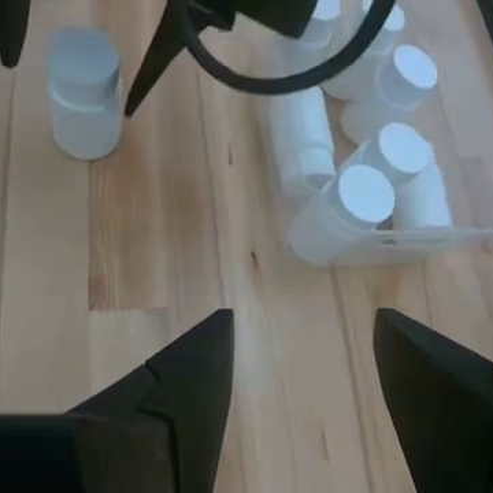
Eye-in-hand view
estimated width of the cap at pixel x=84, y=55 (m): 0.032
